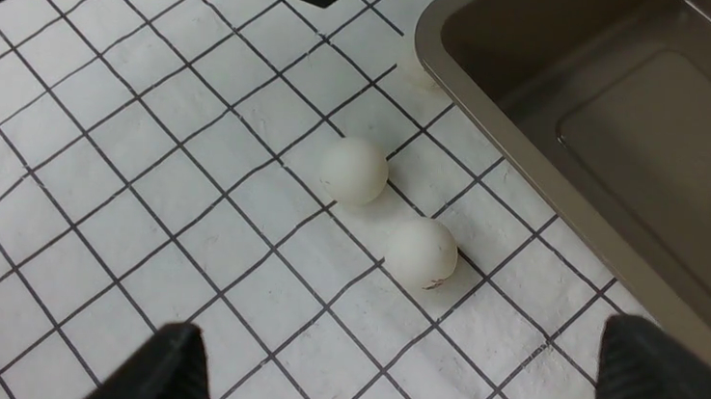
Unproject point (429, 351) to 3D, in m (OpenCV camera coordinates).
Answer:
(0.040, 0.082, 0.478)

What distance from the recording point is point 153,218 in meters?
0.531

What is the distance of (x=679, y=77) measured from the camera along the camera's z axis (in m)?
0.538

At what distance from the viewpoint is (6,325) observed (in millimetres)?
509

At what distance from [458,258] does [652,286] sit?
0.437ft

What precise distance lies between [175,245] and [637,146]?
11.08 inches

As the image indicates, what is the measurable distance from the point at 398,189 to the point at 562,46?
0.454 ft

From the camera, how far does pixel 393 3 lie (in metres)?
0.587

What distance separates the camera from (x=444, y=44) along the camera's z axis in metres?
0.468

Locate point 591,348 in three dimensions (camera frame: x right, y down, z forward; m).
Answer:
(0.127, 0.080, 0.472)

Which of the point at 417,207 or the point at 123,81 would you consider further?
the point at 123,81

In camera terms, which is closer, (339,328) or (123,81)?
(339,328)

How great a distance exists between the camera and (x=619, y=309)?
1.574 ft

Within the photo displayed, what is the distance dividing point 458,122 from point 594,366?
0.548ft

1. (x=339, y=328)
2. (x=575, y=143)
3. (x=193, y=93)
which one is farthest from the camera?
(x=193, y=93)

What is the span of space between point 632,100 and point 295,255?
227 mm

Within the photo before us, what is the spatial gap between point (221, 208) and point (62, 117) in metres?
0.130

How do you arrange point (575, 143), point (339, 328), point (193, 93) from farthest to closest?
point (193, 93) → point (575, 143) → point (339, 328)

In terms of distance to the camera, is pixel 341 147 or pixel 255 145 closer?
pixel 341 147

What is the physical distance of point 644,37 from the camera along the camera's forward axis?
1.815 feet

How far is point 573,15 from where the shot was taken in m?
0.530

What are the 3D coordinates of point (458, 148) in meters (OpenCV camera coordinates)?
(0.063, -0.031, 0.533)

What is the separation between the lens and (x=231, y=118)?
557 millimetres
